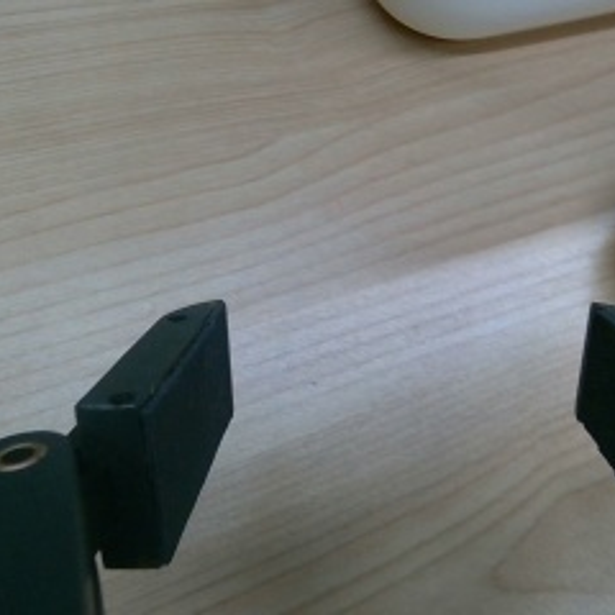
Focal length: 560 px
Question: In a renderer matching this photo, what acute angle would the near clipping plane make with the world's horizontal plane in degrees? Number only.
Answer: 27

